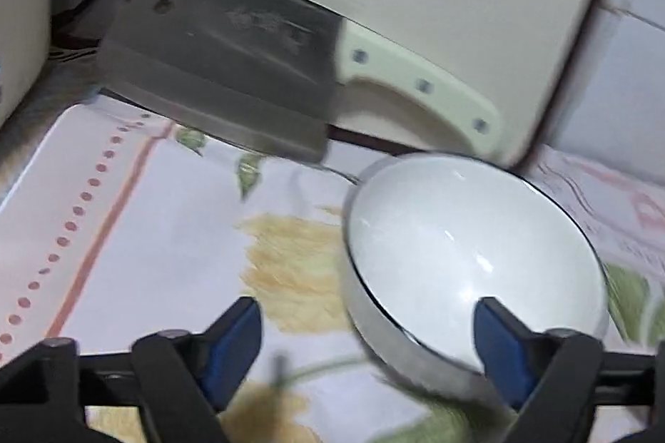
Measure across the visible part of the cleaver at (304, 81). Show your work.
Physical span ≈ 8.9 cm
Edge pixels: (274, 154), (334, 12)
Span in pixels = sqrt((334 - 274)^2 + (154 - 12)^2) = 154 px
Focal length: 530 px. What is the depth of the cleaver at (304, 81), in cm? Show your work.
Depth = focal length * physical span / span in pixels = 530 * 8.9 / 154 = 30.6 cm
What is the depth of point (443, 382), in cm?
18.1
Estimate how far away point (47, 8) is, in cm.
26.9
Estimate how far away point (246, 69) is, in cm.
29.6
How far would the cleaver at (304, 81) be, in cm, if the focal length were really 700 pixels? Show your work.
Depth = focal length * physical span / span in pixels = 700 * 8.9 / 154 = 40.5 cm
